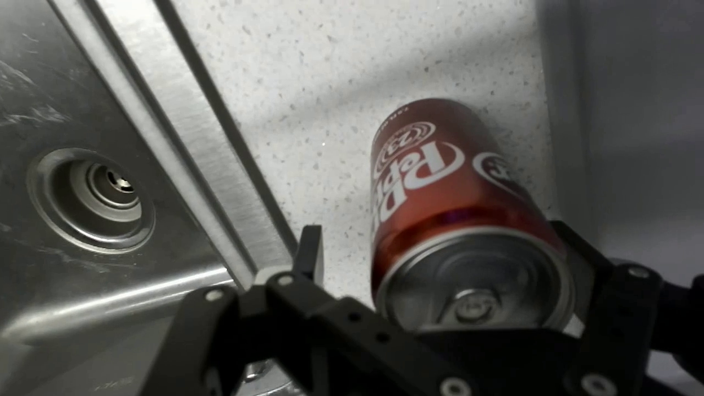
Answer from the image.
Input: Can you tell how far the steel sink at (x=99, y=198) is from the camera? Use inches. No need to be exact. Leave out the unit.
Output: 16
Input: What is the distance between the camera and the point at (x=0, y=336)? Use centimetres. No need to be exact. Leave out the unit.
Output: 42
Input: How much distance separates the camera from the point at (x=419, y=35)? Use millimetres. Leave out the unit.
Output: 173
